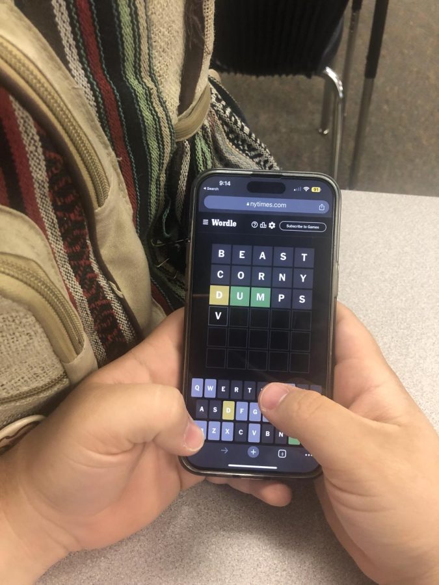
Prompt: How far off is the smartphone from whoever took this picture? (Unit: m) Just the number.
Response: 0.364

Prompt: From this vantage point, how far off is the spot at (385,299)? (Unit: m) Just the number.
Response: 0.407

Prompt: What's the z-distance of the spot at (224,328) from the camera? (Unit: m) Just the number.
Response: 0.365

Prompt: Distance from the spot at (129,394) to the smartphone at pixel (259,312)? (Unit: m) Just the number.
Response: 0.084

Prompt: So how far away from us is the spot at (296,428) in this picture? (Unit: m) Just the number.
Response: 0.321

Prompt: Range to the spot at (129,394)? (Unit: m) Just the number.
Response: 0.313

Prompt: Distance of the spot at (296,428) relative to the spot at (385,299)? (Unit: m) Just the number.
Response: 0.117

